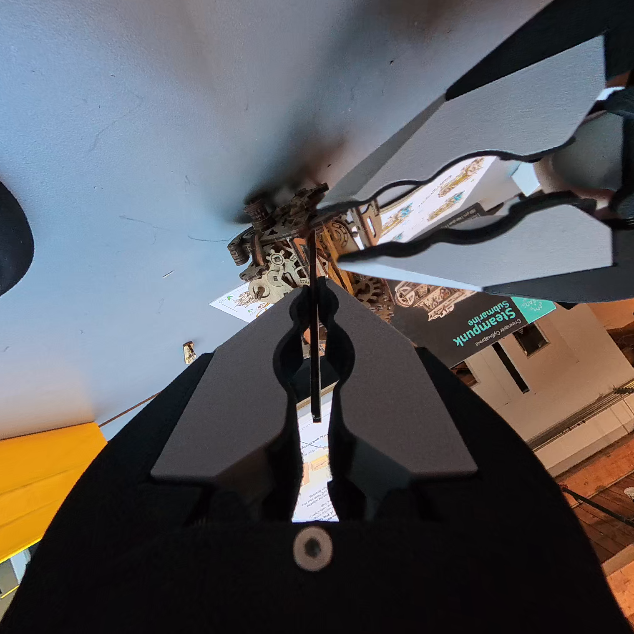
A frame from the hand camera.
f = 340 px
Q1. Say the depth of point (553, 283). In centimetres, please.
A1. About 12.2 cm

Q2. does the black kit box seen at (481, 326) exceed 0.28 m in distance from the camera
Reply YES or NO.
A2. YES

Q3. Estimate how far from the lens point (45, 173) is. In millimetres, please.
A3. About 113 mm

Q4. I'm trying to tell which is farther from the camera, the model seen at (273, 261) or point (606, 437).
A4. Point (606, 437)

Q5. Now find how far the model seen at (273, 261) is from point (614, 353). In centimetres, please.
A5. About 577.1 cm

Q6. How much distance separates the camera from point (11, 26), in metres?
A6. About 0.077 m

